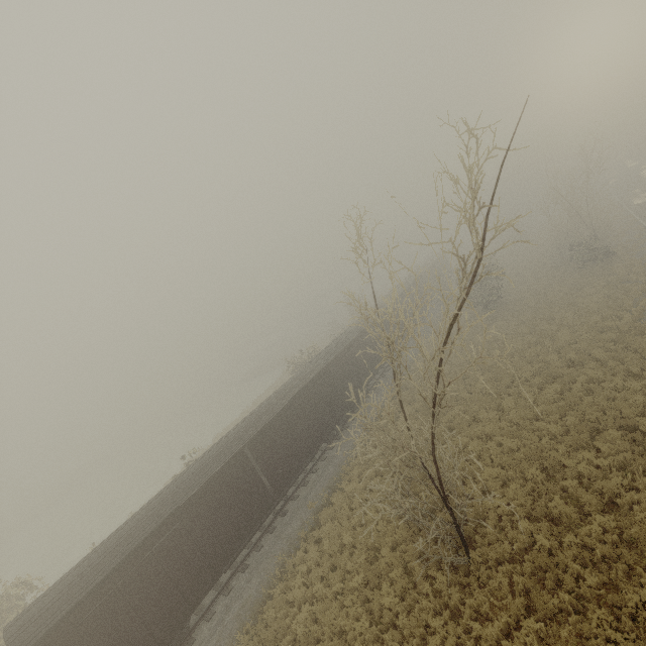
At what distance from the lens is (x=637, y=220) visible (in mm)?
33906

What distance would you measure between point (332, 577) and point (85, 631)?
8.45 metres

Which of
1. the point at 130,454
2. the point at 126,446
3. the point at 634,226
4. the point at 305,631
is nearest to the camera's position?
the point at 305,631

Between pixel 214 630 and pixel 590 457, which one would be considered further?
pixel 214 630

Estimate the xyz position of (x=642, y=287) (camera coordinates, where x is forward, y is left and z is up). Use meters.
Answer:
(20.69, -20.46, 2.30)

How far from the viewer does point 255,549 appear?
16.0 meters

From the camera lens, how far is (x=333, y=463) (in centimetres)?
2003

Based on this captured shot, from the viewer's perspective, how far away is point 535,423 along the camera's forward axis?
14.7 metres

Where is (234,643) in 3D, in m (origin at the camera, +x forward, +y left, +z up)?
(12.34, 3.37, -12.24)

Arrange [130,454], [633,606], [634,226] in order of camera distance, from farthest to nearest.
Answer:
[130,454] > [634,226] > [633,606]

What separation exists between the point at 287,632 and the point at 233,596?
12.0 ft

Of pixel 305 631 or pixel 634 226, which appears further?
pixel 634 226

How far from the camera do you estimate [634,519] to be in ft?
31.7

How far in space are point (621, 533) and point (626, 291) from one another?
18.6 meters

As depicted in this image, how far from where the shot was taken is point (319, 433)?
2036 cm

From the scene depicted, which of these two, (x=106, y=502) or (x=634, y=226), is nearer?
(x=634, y=226)

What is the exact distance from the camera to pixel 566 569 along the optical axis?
909 cm

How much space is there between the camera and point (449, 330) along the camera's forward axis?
680 centimetres

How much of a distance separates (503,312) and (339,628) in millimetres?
26096
